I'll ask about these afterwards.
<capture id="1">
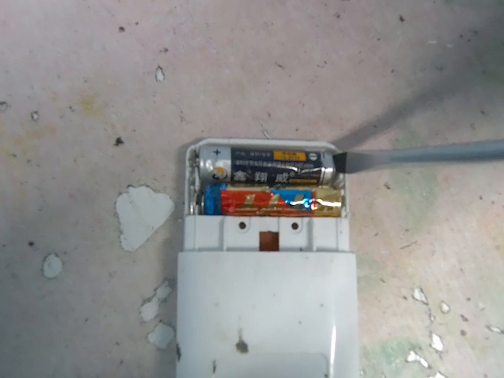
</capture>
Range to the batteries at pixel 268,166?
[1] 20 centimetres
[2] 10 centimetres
2

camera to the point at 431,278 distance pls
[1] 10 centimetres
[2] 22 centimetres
1

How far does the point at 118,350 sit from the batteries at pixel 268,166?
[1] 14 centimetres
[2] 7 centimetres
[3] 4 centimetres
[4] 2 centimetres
2

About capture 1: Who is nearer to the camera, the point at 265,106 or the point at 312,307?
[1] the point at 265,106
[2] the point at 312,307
2

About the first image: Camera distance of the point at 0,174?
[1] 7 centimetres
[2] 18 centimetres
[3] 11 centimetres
3

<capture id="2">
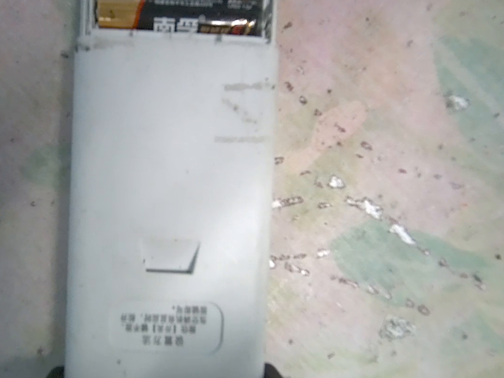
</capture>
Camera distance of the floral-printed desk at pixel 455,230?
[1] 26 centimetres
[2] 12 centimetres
2

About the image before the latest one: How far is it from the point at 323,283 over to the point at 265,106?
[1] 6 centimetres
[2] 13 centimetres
1

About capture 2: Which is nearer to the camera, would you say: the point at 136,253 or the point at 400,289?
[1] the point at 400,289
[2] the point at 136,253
2

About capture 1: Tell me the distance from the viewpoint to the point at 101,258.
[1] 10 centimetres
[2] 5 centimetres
1

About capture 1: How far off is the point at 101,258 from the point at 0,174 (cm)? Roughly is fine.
4 centimetres

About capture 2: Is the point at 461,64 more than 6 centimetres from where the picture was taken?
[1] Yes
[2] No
1

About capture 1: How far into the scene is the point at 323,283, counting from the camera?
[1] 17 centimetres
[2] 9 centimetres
2

